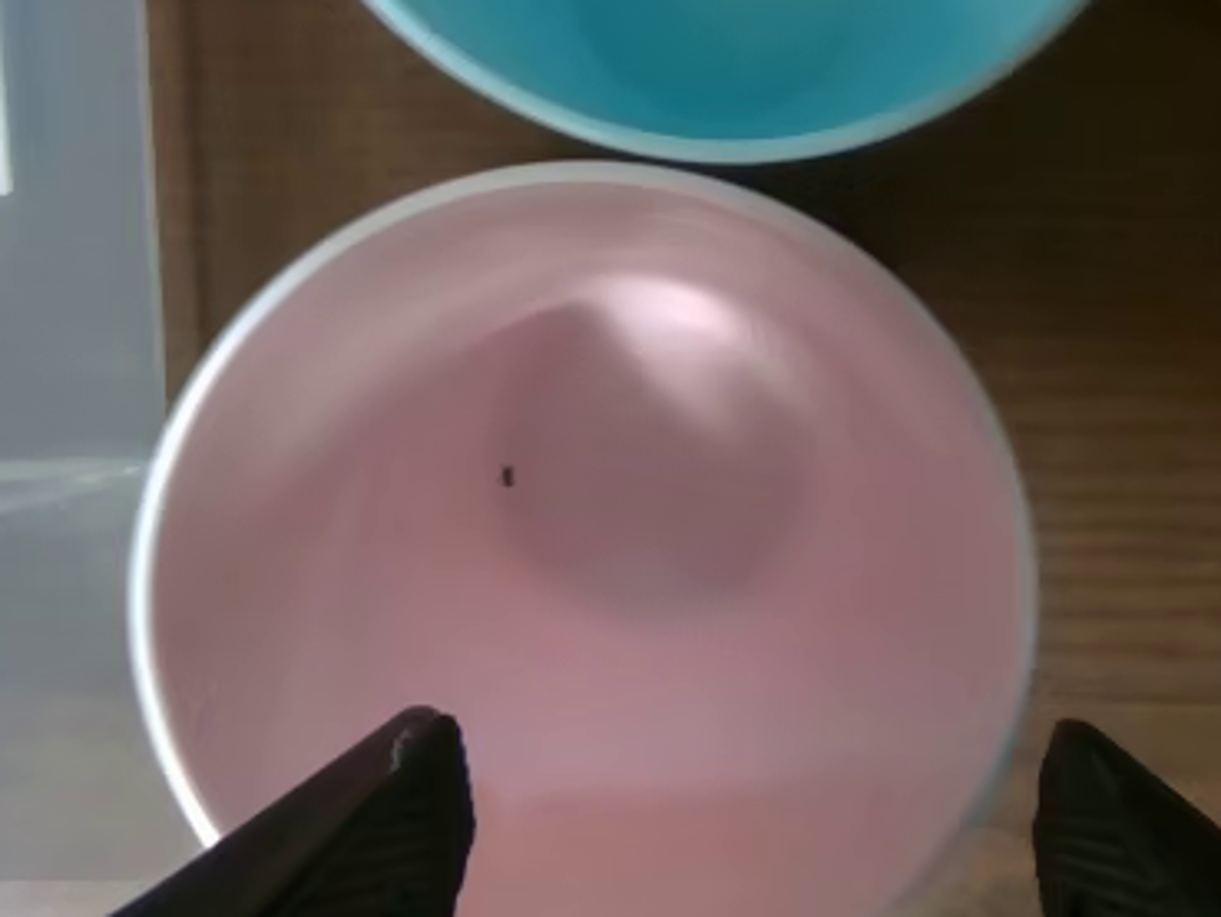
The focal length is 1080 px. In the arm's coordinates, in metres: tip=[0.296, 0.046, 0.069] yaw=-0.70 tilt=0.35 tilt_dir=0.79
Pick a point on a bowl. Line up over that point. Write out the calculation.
Bowl: pixel (584, 494)
Spot straight below the gripper: (726, 603)
Gap right in the image ≈ -0.022 m
Gap up in the image ≈ 0.015 m
Image right, in the arm's axes = (cos(yaw), sin(yaw)) = (cos(-0.70), sin(-0.70)) = (0.765, -0.644)
Image up, in the arm's axes = (-sin(yaw), cos(yaw)) = (0.644, 0.765)
Move = gap right × image right + gap up × image up = -0.022 × (0.765, -0.644) + 0.015 × (0.644, 0.765) = (-0.007, 0.026) m
New position = tip + move = (0.296, 0.046) + (-0.007, 0.026) = (0.289, 0.072) m
Distance to move = √((-0.007)² + 0.026²) = 0.027 m
Lined up before moving (within 0.02 m)? 0.027 ≥ 0.02, so no
